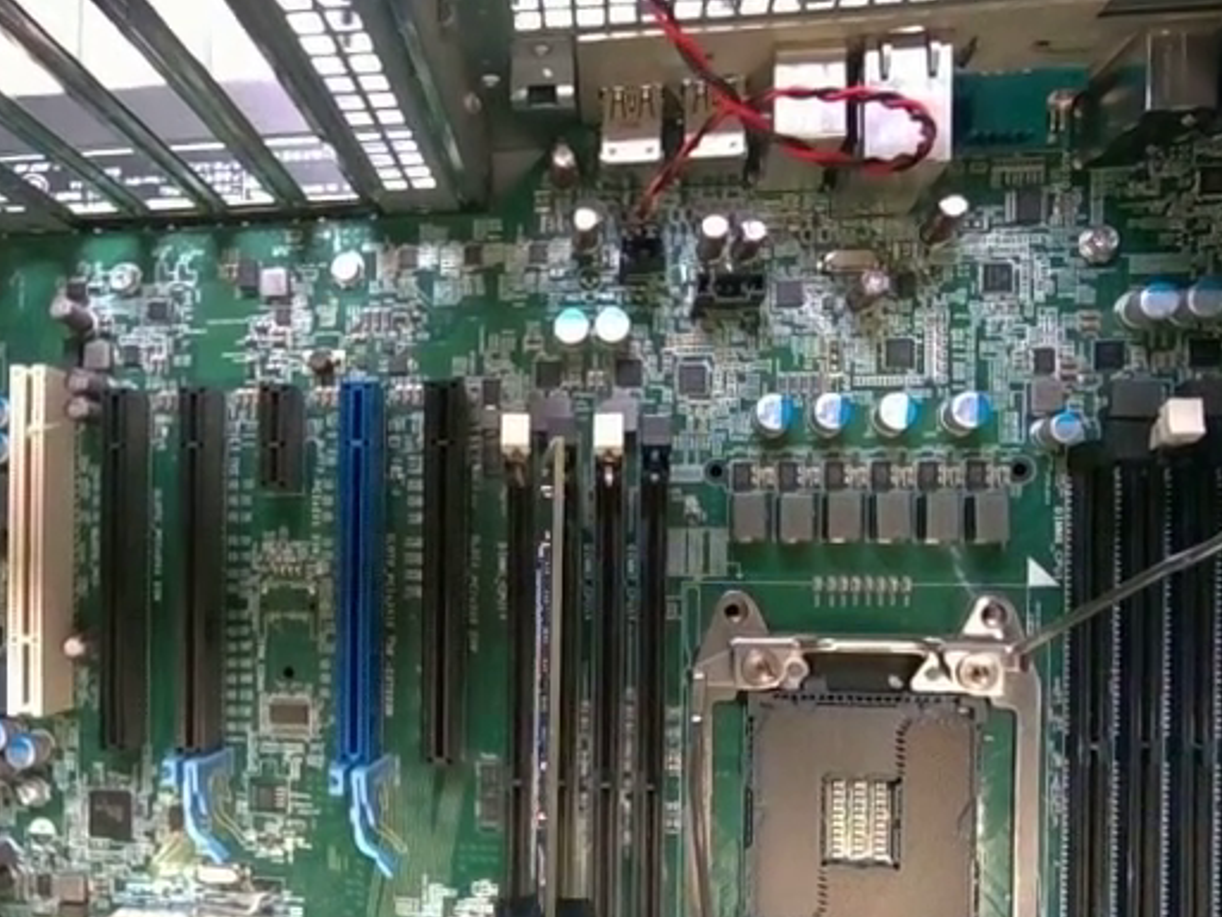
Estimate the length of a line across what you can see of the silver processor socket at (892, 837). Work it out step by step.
Physical span: about 7.7 cm
Edge pixels: (686, 833), (1036, 840)
Span in pixels = sqrt((1036 - 686)^2 + (840 - 833)^2) = 350 px
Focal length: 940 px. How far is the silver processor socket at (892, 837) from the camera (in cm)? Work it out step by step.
Depth = focal length * physical span / span in pixels = 940 * 7.7 / 350 = 20.7 cm
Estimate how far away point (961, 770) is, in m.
0.209
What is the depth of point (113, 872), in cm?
24.0
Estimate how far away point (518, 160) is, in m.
0.225
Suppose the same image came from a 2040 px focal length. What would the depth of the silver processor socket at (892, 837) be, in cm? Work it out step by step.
Depth = focal length * physical span / span in pixels = 2040 * 7.7 / 350 = 44.9 cm
